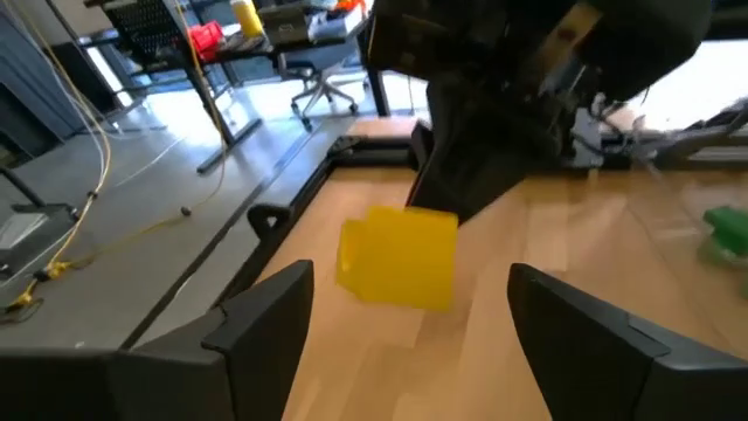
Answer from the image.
**Question:** What distance is the yellow block at pixel (x=399, y=244) from the robot's fingertips?
**Answer:** I'd put it at 0.7 in.

